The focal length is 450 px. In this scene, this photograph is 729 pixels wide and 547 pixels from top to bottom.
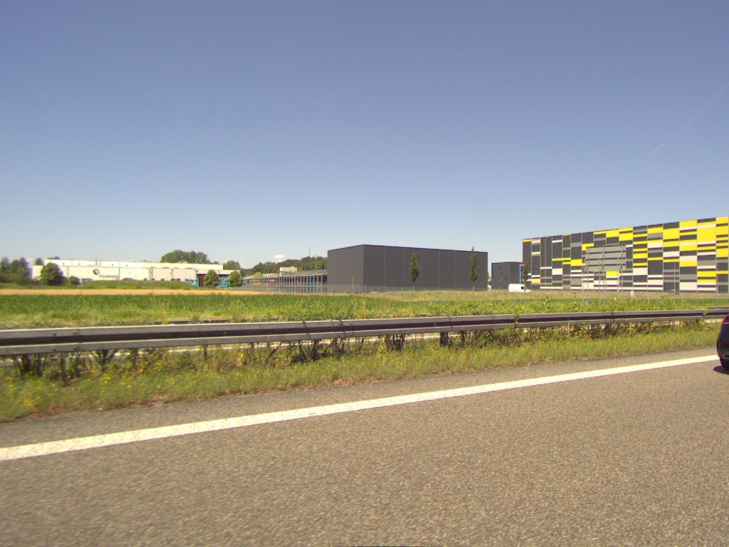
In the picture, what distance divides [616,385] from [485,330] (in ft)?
11.4

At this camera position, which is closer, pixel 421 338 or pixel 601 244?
pixel 421 338

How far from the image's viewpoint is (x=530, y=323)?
10703 mm

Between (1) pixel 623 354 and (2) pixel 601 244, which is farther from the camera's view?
(2) pixel 601 244

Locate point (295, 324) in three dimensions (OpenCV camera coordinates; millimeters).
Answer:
(-1139, 812, 7523)

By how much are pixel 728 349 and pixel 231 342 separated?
23.1 feet

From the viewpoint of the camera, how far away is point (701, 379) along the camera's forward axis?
665 cm

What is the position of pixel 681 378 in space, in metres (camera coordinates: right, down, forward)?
(4.88, 1.55, 6.61)

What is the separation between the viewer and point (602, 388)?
607 centimetres

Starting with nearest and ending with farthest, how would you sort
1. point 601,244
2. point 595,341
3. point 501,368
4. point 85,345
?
1. point 85,345
2. point 501,368
3. point 595,341
4. point 601,244

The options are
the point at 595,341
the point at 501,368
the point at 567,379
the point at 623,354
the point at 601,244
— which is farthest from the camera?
the point at 601,244

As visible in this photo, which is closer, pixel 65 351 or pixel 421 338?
pixel 65 351

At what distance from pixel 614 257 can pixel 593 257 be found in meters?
2.47

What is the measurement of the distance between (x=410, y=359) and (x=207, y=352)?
3.27m

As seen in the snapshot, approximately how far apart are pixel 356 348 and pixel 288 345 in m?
1.22

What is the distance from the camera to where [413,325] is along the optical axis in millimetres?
8554

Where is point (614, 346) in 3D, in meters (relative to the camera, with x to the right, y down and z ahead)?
(5.52, 1.54, 9.59)

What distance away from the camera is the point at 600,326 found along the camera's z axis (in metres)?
11.6

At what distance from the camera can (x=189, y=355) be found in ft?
23.0

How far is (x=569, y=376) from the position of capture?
672 centimetres

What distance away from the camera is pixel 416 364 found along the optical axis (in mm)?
7118

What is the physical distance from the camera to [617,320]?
11568mm

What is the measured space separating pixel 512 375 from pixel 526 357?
1.85 metres
